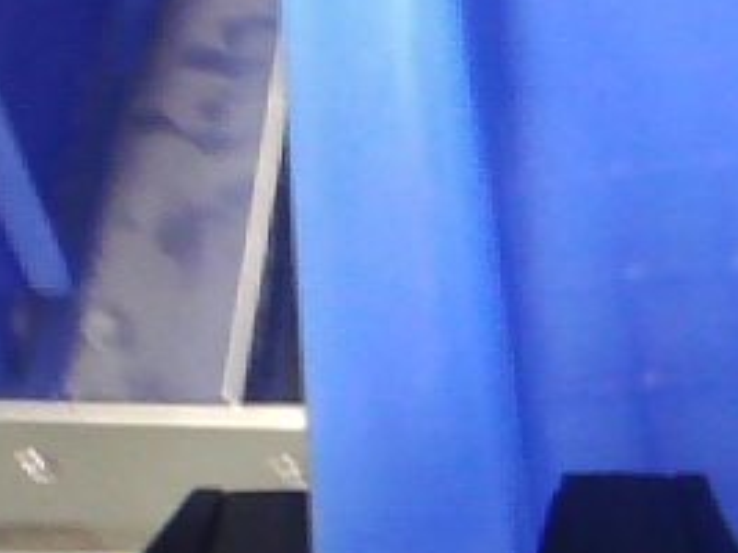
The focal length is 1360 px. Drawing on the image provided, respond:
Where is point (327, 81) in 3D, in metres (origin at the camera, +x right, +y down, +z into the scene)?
(-0.003, -0.015, 0.108)

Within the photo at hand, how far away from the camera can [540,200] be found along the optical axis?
0.931ft

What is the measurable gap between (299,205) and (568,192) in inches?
6.95

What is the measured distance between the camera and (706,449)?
0.25 meters

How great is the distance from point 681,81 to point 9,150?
0.461 feet

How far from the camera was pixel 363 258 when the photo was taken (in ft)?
0.36

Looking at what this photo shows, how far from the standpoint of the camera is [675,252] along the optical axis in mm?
273

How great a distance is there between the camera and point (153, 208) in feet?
1.11

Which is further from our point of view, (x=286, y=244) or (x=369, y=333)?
(x=286, y=244)

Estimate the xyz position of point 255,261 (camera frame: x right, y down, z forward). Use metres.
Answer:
(-0.027, -0.004, 0.328)

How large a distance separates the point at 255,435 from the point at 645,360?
92 mm

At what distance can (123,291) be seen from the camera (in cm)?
33.0

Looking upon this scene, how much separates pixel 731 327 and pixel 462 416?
17.5 cm

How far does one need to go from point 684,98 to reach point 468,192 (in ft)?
0.59

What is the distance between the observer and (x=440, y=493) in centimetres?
9.5

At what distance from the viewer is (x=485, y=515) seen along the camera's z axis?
9.4 cm

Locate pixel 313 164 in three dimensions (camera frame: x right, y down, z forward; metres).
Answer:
(-0.005, -0.009, 0.113)

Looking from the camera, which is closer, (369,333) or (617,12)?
(369,333)

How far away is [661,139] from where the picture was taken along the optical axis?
0.28 m
